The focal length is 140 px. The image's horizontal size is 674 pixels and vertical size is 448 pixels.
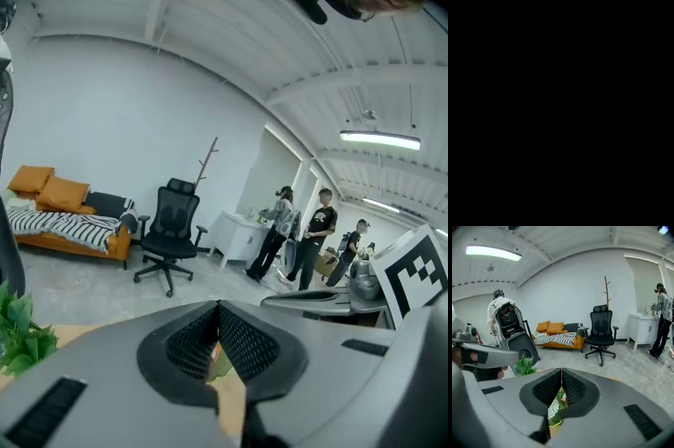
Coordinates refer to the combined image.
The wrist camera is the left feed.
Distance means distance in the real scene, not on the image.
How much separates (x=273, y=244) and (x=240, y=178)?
1193 millimetres

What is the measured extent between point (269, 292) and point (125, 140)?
9.107 ft

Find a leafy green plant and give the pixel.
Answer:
(11, 330)

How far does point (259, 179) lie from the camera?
2.544 metres

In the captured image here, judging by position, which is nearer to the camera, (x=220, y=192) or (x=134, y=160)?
(x=134, y=160)

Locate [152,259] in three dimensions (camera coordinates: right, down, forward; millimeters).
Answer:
(-819, 411, 1473)

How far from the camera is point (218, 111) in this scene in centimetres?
176.9

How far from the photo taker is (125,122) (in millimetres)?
1276

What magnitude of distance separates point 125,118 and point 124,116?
3.4 cm

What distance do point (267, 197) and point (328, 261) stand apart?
2642 millimetres

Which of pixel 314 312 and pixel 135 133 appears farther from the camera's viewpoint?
pixel 135 133

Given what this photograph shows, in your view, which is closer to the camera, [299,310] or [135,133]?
[299,310]

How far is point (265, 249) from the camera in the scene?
2043 millimetres

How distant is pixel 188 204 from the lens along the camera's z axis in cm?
171.5

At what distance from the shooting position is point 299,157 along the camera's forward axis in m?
2.995

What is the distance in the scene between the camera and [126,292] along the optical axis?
1.009 m

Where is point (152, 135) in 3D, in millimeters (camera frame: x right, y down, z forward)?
(-889, -1126, 1486)

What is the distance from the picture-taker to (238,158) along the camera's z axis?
217.0cm
